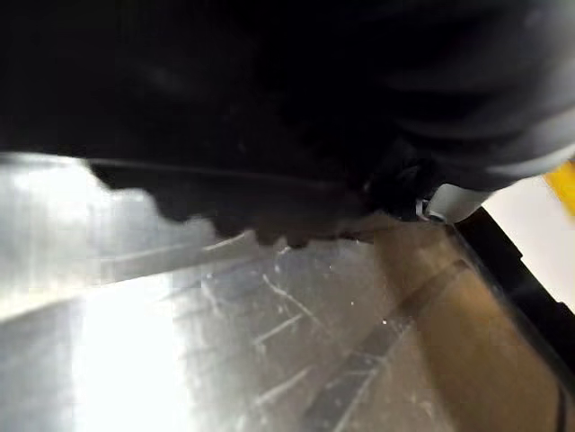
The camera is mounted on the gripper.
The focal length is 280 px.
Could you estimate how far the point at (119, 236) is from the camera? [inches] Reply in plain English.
The point at (119, 236) is at a depth of 2.7 in.

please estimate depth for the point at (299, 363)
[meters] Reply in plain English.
From the viewpoint of this photo, the point at (299, 363) is 0.088 m away.

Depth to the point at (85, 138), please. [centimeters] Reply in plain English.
The point at (85, 138) appears at a camera distance of 6.5 cm.

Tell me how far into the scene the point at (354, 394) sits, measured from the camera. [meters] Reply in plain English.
In camera coordinates, the point at (354, 394) has a depth of 0.092 m.

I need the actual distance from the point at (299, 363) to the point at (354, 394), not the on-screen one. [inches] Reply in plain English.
In the real scene, the point at (299, 363) and the point at (354, 394) are separated by 0.9 in, point to point.

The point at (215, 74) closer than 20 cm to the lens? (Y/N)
Y

